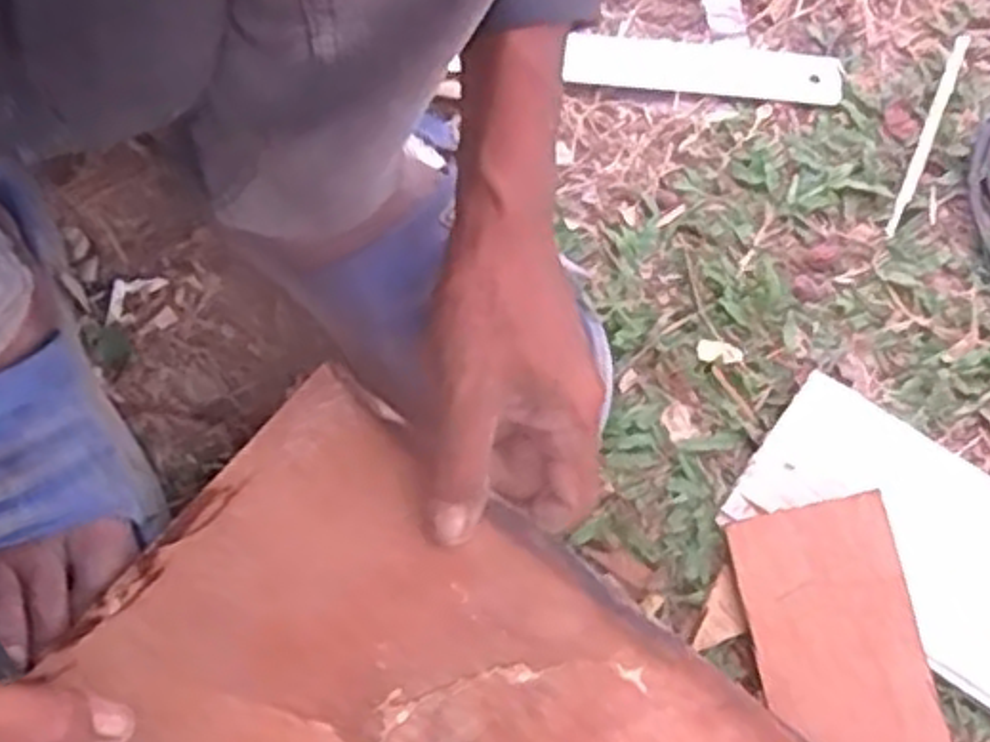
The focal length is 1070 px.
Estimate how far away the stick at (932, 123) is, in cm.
63.2
